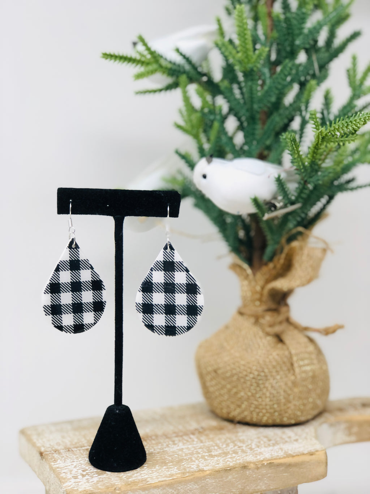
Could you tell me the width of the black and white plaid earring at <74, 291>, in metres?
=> Something like 0.034 m.
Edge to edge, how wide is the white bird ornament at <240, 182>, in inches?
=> It measures about 1.3 in.
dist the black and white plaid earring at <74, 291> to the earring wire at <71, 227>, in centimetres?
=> Approximately 3.5 cm.
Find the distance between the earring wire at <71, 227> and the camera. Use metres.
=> Close to 0.445 m.
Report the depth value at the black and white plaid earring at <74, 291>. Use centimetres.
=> The black and white plaid earring at <74, 291> sits about 44.4 cm away.
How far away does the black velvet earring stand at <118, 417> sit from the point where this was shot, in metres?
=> 0.448 m from the camera.
